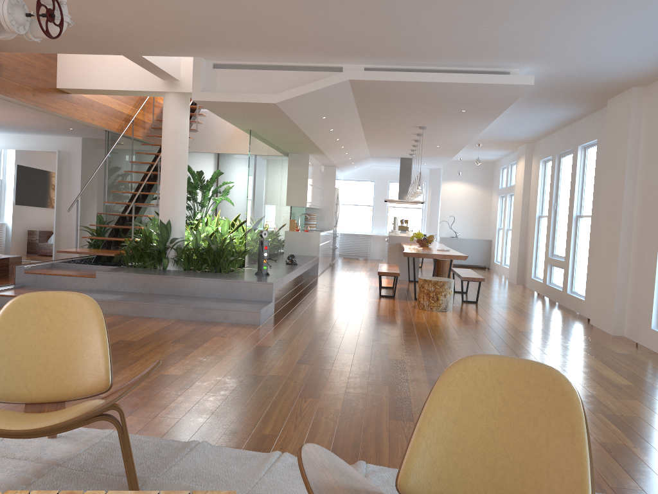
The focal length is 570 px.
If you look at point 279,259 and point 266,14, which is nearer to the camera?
point 266,14

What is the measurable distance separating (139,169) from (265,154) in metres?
2.64

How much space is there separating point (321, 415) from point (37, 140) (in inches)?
377

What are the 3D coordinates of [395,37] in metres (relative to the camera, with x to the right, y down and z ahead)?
(0.57, -1.79, 4.87)

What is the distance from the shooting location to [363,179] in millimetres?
15614

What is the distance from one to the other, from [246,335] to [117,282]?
2.13 metres

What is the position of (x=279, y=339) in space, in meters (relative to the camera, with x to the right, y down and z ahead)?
(-0.45, 0.85, 5.22)

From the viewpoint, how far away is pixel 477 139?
1071 cm

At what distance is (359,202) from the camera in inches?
622

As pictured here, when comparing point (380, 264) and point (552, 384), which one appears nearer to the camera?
point (552, 384)

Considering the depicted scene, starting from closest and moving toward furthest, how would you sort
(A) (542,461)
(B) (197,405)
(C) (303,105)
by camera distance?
(A) (542,461) → (B) (197,405) → (C) (303,105)

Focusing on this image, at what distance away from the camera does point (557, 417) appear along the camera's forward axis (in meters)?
1.71

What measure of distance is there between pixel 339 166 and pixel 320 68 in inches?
290

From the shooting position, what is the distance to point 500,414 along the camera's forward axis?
179 cm

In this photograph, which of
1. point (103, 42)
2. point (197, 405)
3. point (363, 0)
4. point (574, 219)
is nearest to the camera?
point (197, 405)

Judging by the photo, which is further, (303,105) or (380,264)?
(380,264)

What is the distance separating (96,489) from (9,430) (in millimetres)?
503

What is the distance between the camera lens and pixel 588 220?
7836 millimetres

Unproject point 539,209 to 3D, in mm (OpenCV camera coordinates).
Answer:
(3798, -678, 10284)

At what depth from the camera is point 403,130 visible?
8.88 meters

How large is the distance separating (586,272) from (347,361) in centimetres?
469

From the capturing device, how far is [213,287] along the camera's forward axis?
6.48 m

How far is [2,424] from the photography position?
2028mm
